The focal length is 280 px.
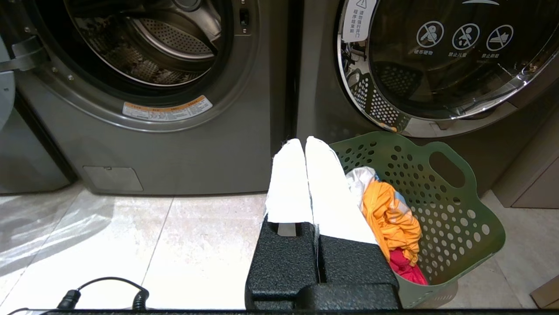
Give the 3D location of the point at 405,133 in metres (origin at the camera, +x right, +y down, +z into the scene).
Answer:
(0.330, -0.063, 0.731)

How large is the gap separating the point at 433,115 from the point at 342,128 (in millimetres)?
227

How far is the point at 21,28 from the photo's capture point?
599mm

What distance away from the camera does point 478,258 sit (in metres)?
0.584

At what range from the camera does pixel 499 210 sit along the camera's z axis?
0.952m

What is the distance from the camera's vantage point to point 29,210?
0.887 m

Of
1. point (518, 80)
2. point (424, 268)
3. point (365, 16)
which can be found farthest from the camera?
point (424, 268)

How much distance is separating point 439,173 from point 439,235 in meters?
0.157

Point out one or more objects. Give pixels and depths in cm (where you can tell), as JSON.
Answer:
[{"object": "black cable", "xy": [109, 278]}, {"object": "basket", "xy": [446, 205], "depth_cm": 66.2}]

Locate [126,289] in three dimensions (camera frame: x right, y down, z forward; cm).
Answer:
(-39.6, 34.1, 72.1)

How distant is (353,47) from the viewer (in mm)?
594

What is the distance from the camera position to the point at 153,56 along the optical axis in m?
1.069

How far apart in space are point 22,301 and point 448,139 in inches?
46.29

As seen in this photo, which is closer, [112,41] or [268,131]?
[268,131]

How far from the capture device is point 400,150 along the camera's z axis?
0.743 m

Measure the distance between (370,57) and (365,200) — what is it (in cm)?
34.1

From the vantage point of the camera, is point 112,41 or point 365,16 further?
point 112,41

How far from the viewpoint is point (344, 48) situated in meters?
0.598
